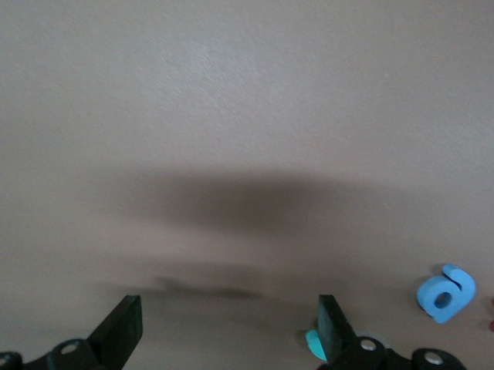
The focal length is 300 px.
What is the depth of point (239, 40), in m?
0.16
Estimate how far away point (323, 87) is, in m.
0.16
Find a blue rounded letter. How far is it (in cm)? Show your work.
Position in the image: (444, 291)
Endpoints: (424, 311), (468, 274)
Span in pixels = sqrt((468 - 424)**2 + (311 - 274)**2) = 57 px
Actual span ~ 3.4 cm
Depth = focal length * actual span / span in pixels = 300 * 3.4 / 57 = 17.9 cm
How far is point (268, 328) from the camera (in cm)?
18.8
